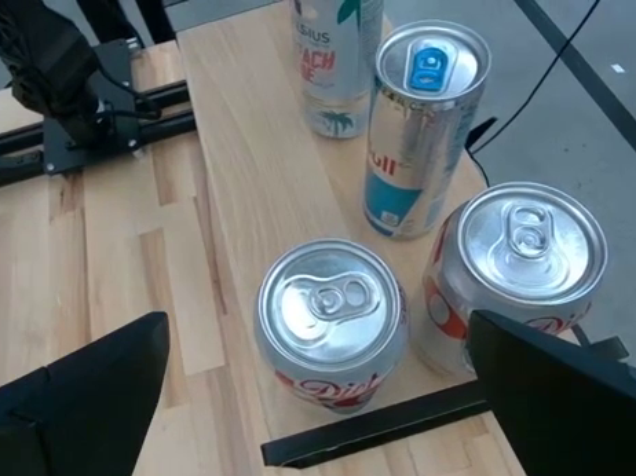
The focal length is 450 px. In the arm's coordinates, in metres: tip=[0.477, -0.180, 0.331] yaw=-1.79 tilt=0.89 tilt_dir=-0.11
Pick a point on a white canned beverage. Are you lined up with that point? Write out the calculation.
White canned beverage: pixel (332, 310)
Where the gripper would land if lowered straight down: (333, 397)
Error right in the picture ≈ 0.002 m
Error up in the picture ≈ 0.027 m
Picture right, in the arm's axes = (cos(yaw), sin(yaw)) = (cos(-1.79), sin(-1.79)) = (-0.217, -0.976)
Picture up, in the arm's axes = (-sin(yaw), cos(yaw)) = (0.976, -0.217)
Move = error right × picture right + error up × picture up = 0.002 × (-0.217, -0.976) + 0.027 × (0.976, -0.217) = (0.026, -0.008) m
New position = tip + move = (0.477, -0.180) + (0.026, -0.008) = (0.503, -0.188) m
Length of the move = √(0.026² + (-0.008)²) = 0.027 m
Lined up (within 0.02 m)? 0.027 ≥ 0.02, so no
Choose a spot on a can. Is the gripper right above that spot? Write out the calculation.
Can: pixel (432, 54)
Where the gripper would land if lowered straight down: (333, 397)
Error right in the picture ≈ 0.057 m
Error up in the picture ≈ 0.147 m
Picture right, in the arm's axes = (cos(yaw), sin(yaw)) = (cos(-1.79), sin(-1.79)) = (-0.217, -0.976)
Picture up, in the arm's axes = (-sin(yaw), cos(yaw)) = (0.976, -0.217)
Move = error right × picture right + error up × picture up = 0.057 × (-0.217, -0.976) + 0.147 × (0.976, -0.217) = (0.131, -0.088) m
New position = tip + move = (0.477, -0.180) + (0.131, -0.088) = (0.608, -0.268) m
Length of the move = √(0.131² + (-0.088)²) = 0.158 m
Lined up (within 0.02 m)? 0.158 ≥ 0.02, so no
